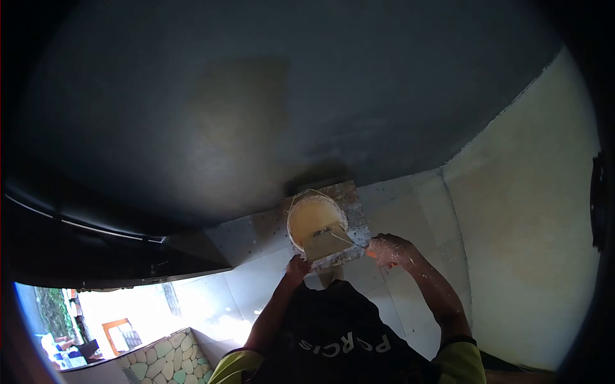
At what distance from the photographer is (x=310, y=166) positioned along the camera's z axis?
0.97m

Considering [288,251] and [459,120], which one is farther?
[288,251]

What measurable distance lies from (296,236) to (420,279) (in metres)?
0.68

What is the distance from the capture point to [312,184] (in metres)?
1.17

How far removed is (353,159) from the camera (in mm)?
1032

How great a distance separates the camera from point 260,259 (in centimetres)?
150.8

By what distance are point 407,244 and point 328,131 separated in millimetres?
536

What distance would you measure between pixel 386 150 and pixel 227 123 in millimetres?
852

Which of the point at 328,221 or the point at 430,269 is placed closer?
the point at 430,269

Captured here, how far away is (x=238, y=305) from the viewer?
139.8 centimetres

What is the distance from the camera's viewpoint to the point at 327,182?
45.49 inches

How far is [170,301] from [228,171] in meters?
1.52

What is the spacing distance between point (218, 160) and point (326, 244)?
1.927 feet

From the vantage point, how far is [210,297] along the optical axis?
4.700 ft

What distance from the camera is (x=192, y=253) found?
63.44 inches

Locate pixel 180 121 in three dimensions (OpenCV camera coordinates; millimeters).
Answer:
(-465, -305, 591)

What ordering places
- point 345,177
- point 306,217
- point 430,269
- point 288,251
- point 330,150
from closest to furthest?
point 430,269
point 330,150
point 306,217
point 345,177
point 288,251

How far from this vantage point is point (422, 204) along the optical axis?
154.2cm

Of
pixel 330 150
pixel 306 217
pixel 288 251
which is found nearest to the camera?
pixel 330 150

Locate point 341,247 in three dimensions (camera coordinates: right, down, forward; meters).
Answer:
(0.148, 0.179, 0.757)

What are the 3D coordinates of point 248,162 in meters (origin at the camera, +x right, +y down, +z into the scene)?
(-0.239, -0.172, 0.827)

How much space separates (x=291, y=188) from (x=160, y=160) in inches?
30.45
